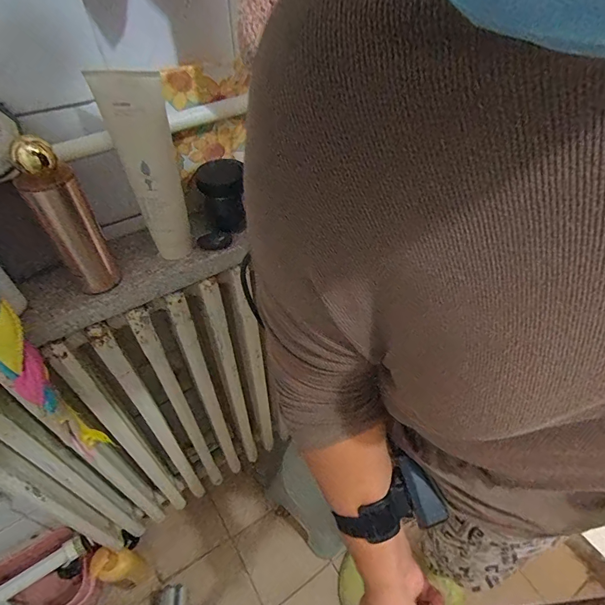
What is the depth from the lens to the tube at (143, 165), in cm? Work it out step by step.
Edges: (111, 70), (188, 254)
Actual size across the line of sight ~ 23.3 cm
Apparent size = sqrt((188 - 111)**2 + (254 - 70)**2) = 199 px
Focal length ~ 380 px
Distance = focal length * actual size / apparent size = 380 * 23.3 / 199 = 44.5 cm
